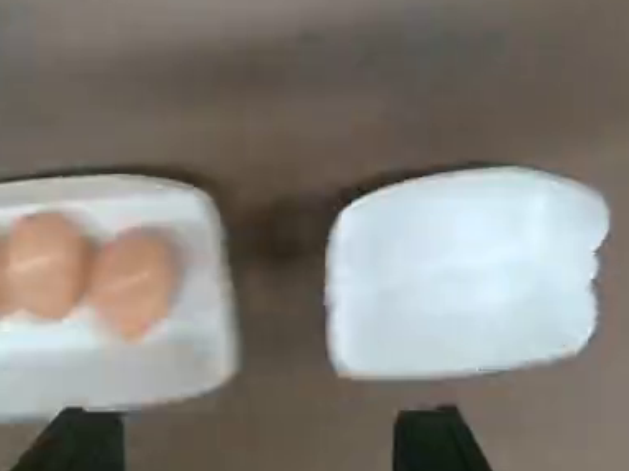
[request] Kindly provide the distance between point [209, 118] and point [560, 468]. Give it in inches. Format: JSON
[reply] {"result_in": 12.8}
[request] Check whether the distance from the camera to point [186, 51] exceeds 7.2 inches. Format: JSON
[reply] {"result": true}
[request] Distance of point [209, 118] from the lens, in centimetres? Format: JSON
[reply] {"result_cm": 31.9}
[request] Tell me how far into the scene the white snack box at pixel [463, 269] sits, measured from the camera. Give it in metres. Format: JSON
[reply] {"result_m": 0.340}
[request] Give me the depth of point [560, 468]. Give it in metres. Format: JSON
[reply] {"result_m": 0.429}
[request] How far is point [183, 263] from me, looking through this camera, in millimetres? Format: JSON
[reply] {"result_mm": 329}
